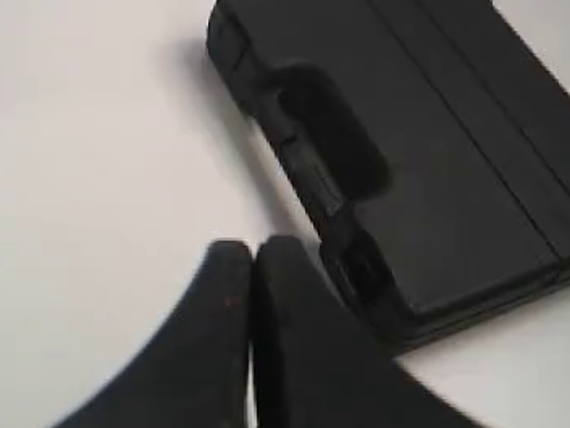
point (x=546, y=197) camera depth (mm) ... 493
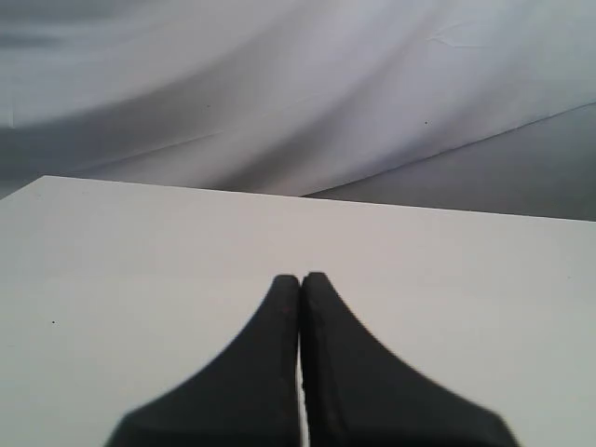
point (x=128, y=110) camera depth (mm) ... 926
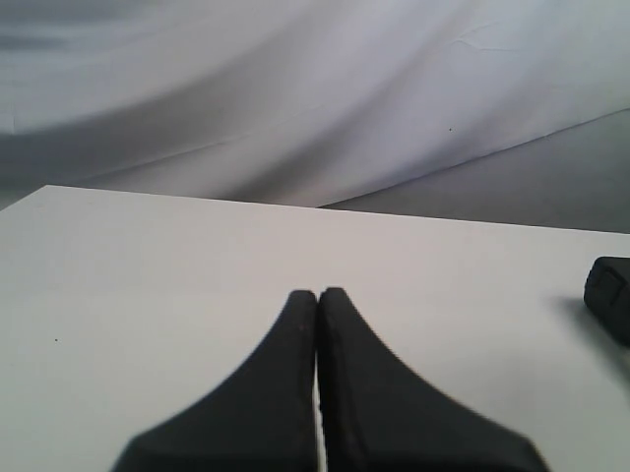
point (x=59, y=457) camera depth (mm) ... 320
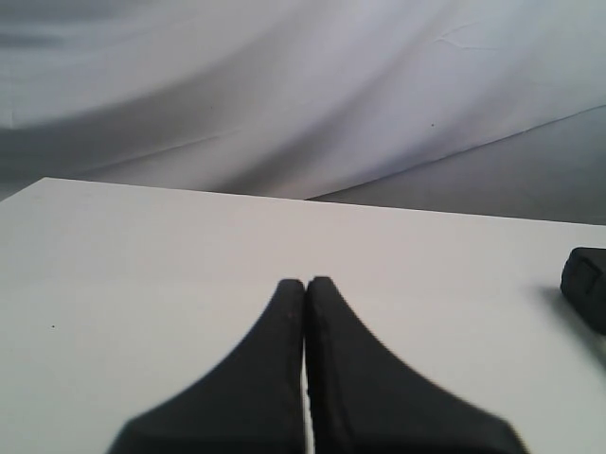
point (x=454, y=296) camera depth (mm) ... 502
